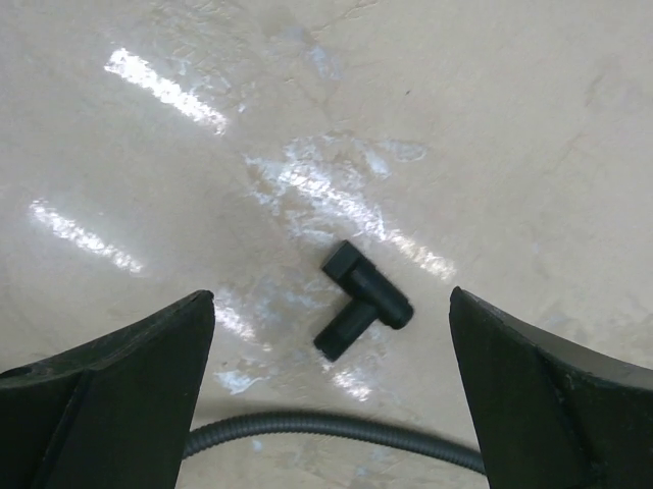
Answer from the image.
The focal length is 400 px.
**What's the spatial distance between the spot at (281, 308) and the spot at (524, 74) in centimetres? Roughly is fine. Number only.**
23

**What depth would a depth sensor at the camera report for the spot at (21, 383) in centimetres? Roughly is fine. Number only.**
7

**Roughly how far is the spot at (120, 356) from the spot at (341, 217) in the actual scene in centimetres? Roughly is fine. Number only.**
19

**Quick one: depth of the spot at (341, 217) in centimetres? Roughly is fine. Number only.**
26

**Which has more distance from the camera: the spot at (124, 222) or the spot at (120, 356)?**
spot at (124, 222)

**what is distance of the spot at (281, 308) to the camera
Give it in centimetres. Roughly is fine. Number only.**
26

